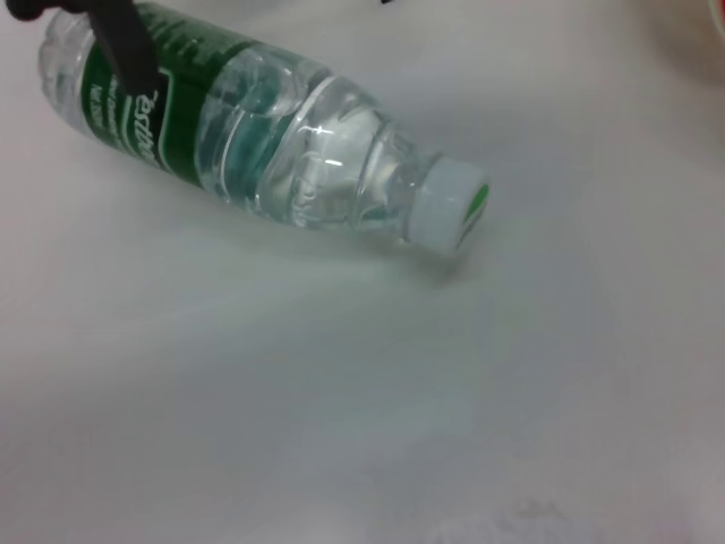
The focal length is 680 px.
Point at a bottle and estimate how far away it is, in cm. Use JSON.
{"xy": [245, 118], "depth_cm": 23.7}
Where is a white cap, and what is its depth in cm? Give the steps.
Position in the image: (451, 197)
Edges: (429, 249), (466, 163)
Span in pixels = sqrt((466 - 429)^2 + (249 - 163)^2) = 94 px
Physical span: about 3.2 cm
Distance = focal length * physical span / span in pixels = 680 * 3.2 / 94 = 23.1 cm
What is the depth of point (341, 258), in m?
0.27
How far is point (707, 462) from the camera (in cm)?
21.7
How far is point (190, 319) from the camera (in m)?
0.26
